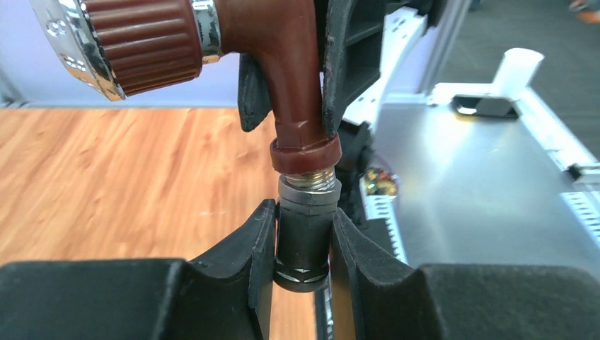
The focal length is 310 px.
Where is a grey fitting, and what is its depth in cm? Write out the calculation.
Pixel: (307, 205)
Endpoints: (305, 292), (309, 189)
Apparent size = √((309 - 305)² + (292 - 189)²) = 103 px
True size ≈ 4.3 cm
Distance from the camera = focal length · true size / apparent size = 310 · 4.3 / 103 = 12.9 cm
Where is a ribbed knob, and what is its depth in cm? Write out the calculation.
Pixel: (146, 28)
Endpoints: (103, 48), (196, 25)
Apparent size = √((196 - 103)² + (48 - 25)²) = 96 px
True size ≈ 2.5 cm
Distance from the camera = focal length · true size / apparent size = 310 · 2.5 / 96 = 8.1 cm
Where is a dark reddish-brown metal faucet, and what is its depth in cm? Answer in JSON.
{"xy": [134, 46], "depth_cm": 8.2}
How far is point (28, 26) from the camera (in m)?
0.637
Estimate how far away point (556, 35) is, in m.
3.051
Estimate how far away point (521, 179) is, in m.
0.602
